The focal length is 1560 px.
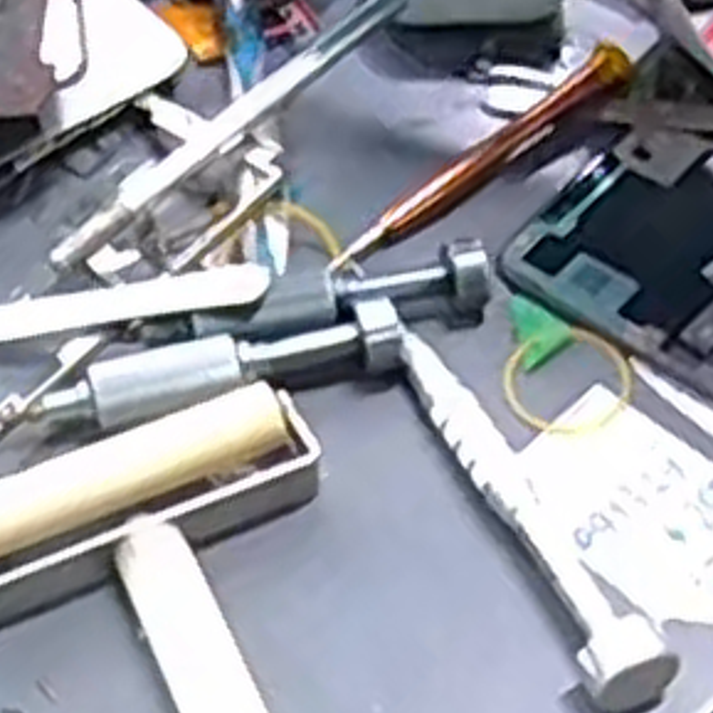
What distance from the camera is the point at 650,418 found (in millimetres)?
368

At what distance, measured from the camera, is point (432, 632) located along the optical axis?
334 mm

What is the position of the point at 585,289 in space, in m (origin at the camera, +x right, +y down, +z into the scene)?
(0.056, -0.017, 0.390)

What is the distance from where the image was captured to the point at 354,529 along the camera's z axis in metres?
0.35

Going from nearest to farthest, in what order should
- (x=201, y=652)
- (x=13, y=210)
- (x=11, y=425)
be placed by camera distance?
(x=201, y=652)
(x=11, y=425)
(x=13, y=210)

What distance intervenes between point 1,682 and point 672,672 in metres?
0.14

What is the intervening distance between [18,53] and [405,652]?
18.2cm

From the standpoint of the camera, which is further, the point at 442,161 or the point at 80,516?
the point at 442,161

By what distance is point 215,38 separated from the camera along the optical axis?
447mm

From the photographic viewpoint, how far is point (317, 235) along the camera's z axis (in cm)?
39.9

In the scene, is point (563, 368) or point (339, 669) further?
point (563, 368)

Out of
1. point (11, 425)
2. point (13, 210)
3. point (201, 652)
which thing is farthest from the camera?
point (13, 210)

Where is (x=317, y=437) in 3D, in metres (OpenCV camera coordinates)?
(-0.009, 0.019, 0.362)

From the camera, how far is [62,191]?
1.346ft

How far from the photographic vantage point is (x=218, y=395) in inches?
13.98

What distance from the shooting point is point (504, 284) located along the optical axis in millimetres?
394

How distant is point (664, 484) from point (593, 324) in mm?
46

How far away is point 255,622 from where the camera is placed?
33.2cm

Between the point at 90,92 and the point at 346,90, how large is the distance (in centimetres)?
7.3

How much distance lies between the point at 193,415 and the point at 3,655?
6.6cm

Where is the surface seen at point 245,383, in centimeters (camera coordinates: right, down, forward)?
(-2.5, 0.6, 35.6)

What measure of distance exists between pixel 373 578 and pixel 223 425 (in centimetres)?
4.7

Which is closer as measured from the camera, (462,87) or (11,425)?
(11,425)
